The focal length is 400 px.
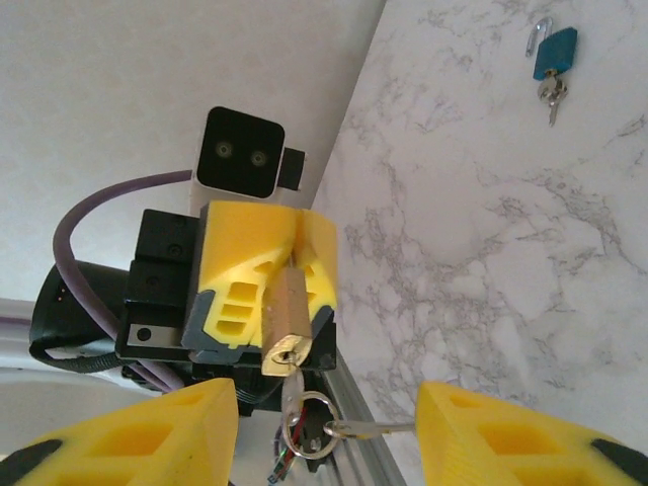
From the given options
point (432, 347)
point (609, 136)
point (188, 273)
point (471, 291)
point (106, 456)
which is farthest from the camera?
point (432, 347)

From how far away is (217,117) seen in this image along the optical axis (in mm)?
197

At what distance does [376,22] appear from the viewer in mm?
654

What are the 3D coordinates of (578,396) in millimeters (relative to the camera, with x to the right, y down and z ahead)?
(128, 75, 198)

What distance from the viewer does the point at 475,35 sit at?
35.5 cm

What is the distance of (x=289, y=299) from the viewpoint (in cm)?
11.3

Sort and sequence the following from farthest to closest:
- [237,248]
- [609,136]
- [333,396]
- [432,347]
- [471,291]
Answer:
[333,396]
[432,347]
[471,291]
[609,136]
[237,248]

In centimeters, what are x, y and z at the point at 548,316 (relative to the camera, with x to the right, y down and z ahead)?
(12.7, 4.0, 22.4)

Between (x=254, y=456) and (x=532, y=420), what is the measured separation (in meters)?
0.600

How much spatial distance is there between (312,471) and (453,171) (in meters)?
0.340

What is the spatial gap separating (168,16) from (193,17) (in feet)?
0.116

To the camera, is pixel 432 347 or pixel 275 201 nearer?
pixel 275 201

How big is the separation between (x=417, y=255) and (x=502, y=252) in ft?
0.315

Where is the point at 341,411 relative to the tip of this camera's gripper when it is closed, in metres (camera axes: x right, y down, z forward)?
(0.018, 0.136, 0.320)

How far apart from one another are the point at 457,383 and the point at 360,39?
58.2 cm

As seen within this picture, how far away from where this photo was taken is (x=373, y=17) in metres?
0.649

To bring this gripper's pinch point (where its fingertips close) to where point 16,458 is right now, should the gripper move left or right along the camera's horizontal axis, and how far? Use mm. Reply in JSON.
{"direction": "left", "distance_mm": 47}

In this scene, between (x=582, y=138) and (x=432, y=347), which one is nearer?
(x=582, y=138)

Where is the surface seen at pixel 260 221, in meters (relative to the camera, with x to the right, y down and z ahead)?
(-0.021, -0.008, 0.130)

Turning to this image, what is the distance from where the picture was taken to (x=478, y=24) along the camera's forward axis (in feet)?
1.164

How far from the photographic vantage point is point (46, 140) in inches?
23.19

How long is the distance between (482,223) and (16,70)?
0.641m

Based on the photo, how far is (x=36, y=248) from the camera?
0.645m

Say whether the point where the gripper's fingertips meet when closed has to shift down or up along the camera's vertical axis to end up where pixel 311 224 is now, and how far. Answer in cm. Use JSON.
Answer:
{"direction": "up", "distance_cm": 4.3}

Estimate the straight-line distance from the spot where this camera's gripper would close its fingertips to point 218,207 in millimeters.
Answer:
78

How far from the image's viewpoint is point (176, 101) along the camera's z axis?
2.025 feet

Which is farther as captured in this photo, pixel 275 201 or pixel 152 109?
pixel 152 109
